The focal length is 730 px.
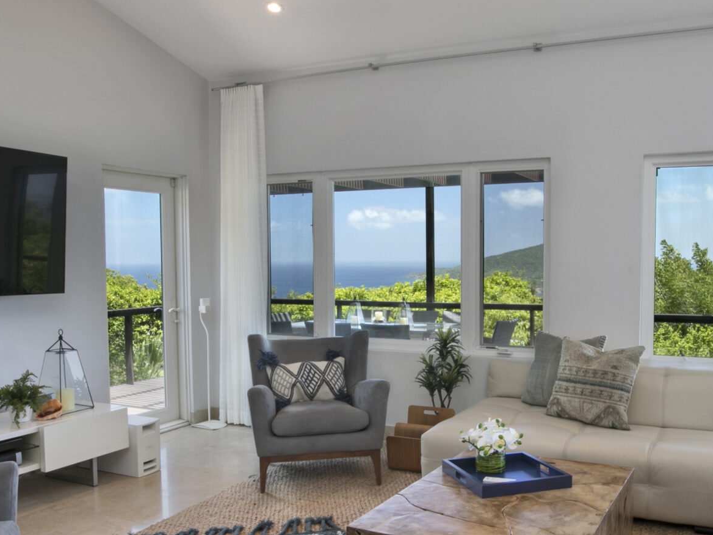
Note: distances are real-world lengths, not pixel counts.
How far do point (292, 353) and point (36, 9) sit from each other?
266 cm

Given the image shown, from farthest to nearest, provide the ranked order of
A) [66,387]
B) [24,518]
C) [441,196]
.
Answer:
[441,196] > [66,387] > [24,518]

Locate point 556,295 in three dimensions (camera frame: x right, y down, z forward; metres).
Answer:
(1.34, 0.20, 4.88)

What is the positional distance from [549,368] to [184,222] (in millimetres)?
3171

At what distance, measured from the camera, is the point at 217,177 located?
6.23m

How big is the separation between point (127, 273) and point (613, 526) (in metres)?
4.06

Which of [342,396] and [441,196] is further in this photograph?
[441,196]

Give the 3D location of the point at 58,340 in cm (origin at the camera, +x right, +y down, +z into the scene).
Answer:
(-189, 48, 473)

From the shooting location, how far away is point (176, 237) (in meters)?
6.06

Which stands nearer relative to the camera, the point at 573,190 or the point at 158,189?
the point at 573,190

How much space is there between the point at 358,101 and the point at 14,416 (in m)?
3.21

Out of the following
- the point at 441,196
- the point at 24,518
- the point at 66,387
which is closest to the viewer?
the point at 24,518

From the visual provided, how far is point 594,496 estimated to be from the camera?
2.75 m

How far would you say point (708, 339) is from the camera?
15.0ft

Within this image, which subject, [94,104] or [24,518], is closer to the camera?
[24,518]

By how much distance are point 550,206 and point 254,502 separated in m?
2.71

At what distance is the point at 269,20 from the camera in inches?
204

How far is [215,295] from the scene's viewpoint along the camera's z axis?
615 centimetres

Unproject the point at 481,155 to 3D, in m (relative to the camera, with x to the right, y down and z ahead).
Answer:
(0.88, -0.76, 5.20)

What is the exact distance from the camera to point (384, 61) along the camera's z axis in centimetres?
549

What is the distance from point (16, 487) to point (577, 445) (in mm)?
2560

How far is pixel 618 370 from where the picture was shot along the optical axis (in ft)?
13.3

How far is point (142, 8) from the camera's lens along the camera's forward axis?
17.3 ft
